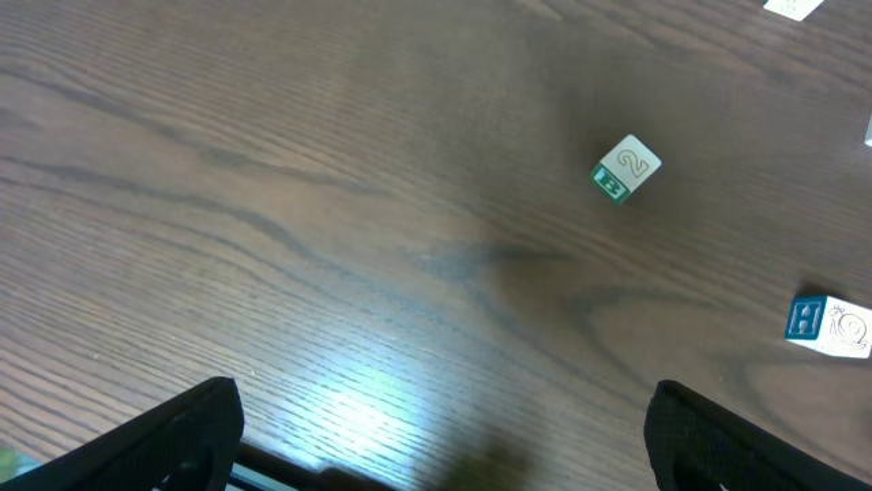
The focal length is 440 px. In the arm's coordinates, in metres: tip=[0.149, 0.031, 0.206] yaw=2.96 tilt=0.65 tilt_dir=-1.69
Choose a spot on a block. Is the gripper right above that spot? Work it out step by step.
Block: at (827, 322)
Spot straight below the gripper: (449, 354)
Error right in the image ≈ 0.234 m
Error up in the image ≈ 0.024 m
Image right, in the arm's axes = (cos(yaw), sin(yaw)) = (cos(2.96), sin(2.96)) = (-0.984, 0.181)
Image up, in the arm's axes = (-sin(yaw), cos(yaw)) = (-0.181, -0.984)
Move = error right × image right + error up × image up = 0.234 × (-0.984, 0.181) + 0.024 × (-0.181, -0.984) = (-0.235, 0.019) m
Target = tip + move = (0.149, 0.031) + (-0.235, 0.019) = (-0.086, 0.050) m
Distance to move = √((-0.235)² + 0.019²) = 0.236 m
Lined up (within 0.02 m)? 0.236 ≥ 0.02, so no
